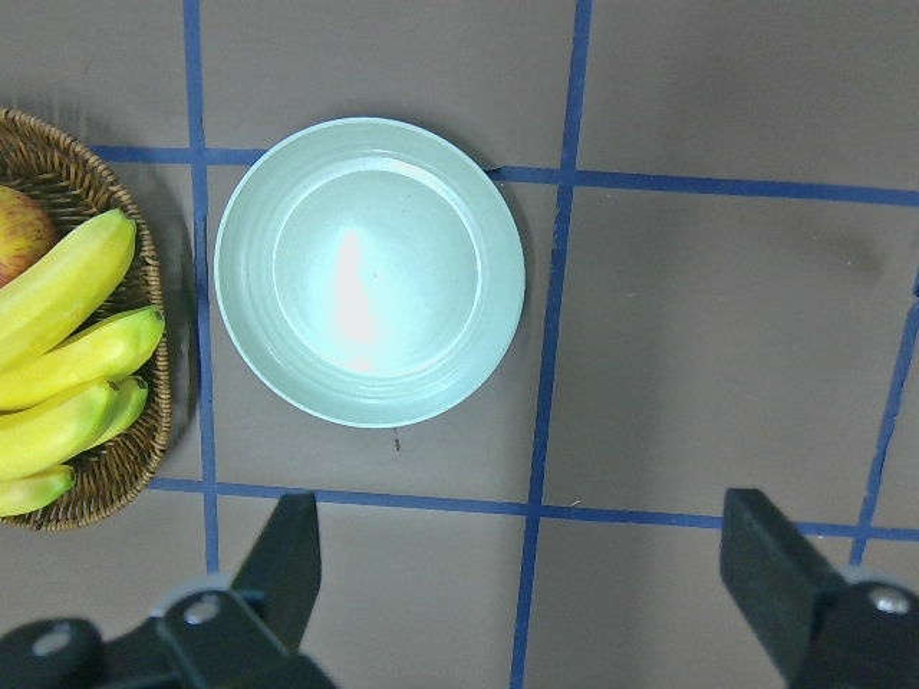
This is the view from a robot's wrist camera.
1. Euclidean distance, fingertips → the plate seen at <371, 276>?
About 30.5cm
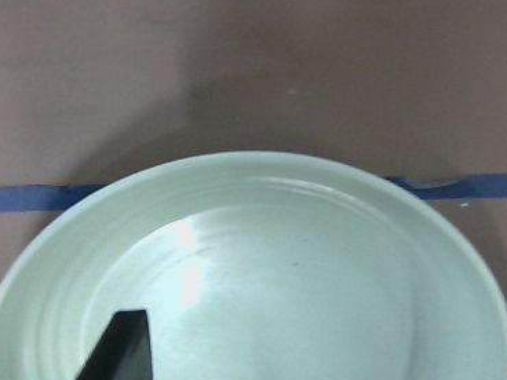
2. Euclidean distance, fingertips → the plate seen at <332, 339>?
About 10.0cm
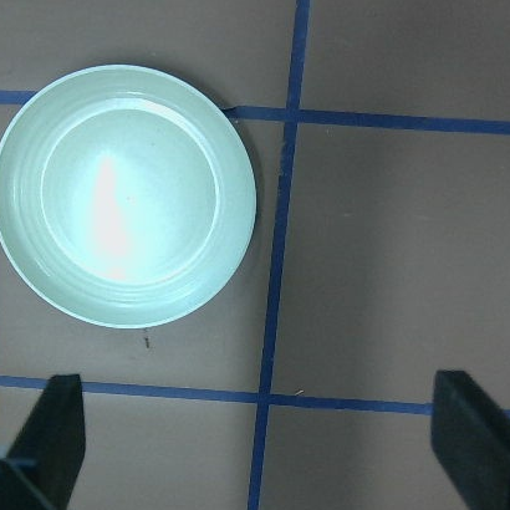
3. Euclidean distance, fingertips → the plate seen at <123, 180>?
About 31.1cm
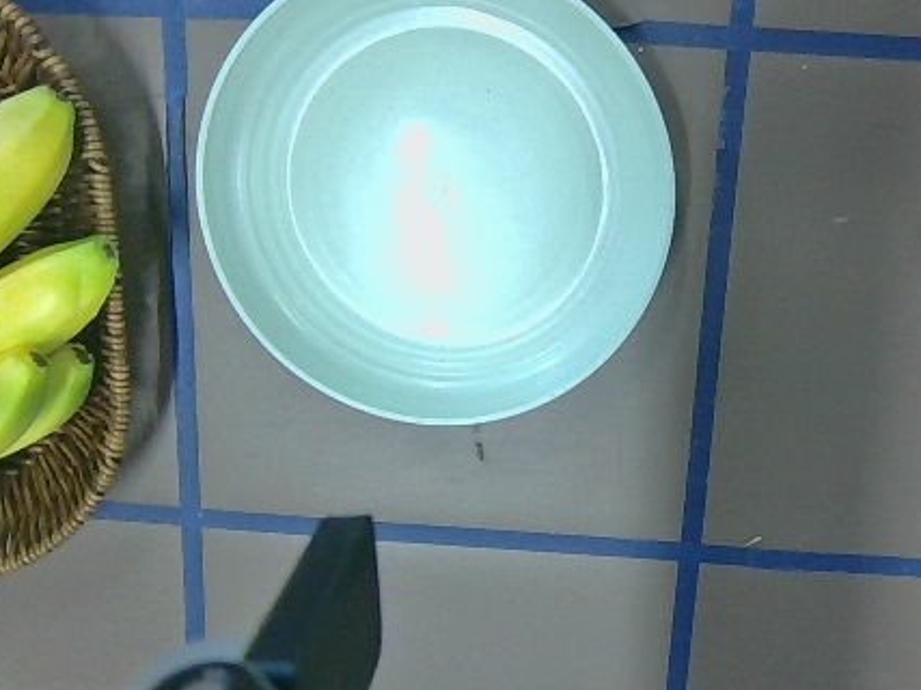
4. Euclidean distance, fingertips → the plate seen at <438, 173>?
About 29.7cm
